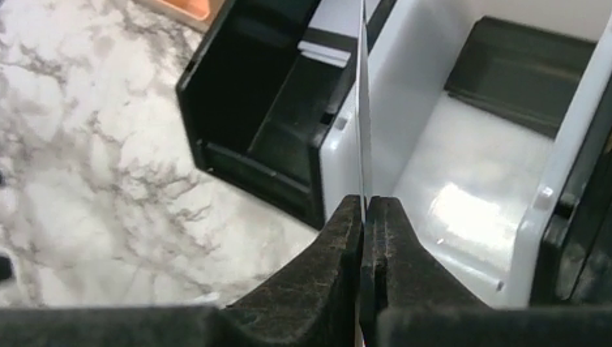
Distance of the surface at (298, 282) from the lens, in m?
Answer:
0.090 m
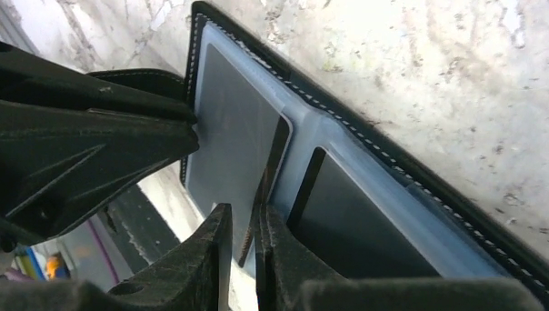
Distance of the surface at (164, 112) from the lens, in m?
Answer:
0.167 m
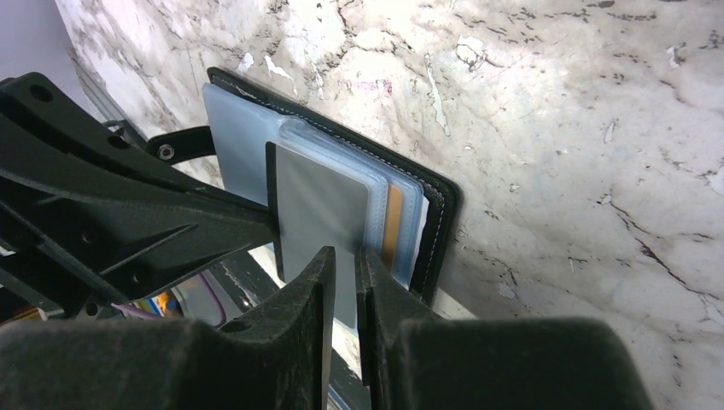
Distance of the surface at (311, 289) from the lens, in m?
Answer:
0.096 m
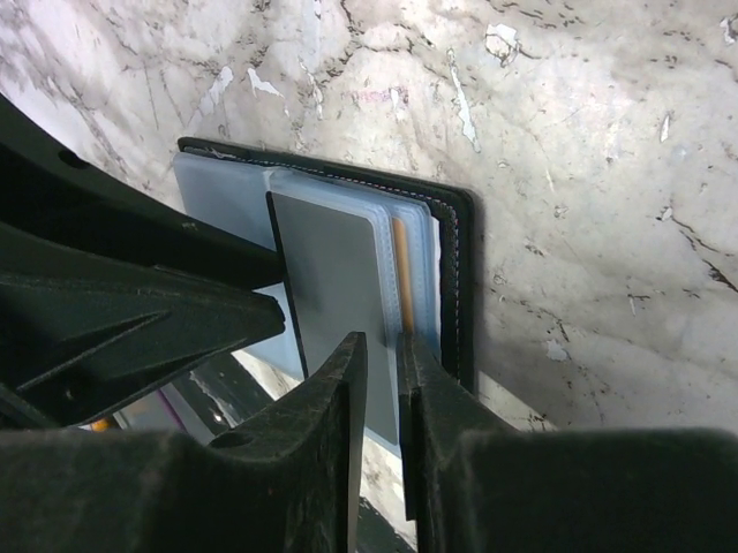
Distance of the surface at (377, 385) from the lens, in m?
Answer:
0.171 m
